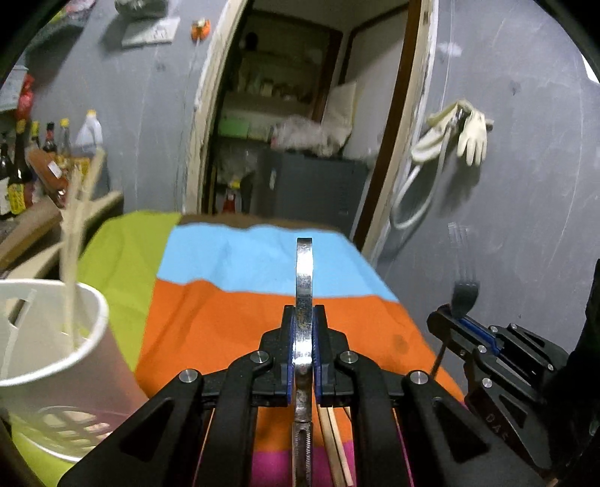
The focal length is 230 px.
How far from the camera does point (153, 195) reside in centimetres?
57.0

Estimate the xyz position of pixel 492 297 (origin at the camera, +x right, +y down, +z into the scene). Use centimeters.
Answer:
(58.8, 13.7, 51.9)

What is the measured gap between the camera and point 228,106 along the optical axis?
4.967 feet

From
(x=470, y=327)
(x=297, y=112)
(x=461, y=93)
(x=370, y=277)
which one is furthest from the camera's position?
(x=297, y=112)

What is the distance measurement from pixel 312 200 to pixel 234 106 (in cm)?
115.9

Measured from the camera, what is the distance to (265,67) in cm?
142.0

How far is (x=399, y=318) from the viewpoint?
0.297 meters

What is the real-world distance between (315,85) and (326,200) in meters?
1.244

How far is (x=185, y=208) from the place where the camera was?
63.1cm

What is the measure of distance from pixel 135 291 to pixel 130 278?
0.081 ft

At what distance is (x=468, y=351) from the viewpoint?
105mm

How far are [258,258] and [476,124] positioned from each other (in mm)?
755

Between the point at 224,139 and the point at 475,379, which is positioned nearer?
the point at 475,379

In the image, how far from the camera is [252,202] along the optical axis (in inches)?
58.75

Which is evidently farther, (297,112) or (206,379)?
(297,112)

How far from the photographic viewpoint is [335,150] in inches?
45.34

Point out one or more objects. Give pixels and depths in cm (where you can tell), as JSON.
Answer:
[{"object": "white utensil holder", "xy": [49, 337]}, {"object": "fork", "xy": [465, 292], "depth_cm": 12.2}]

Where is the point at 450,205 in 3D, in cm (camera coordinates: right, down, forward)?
(53.6, -16.9, 69.1)
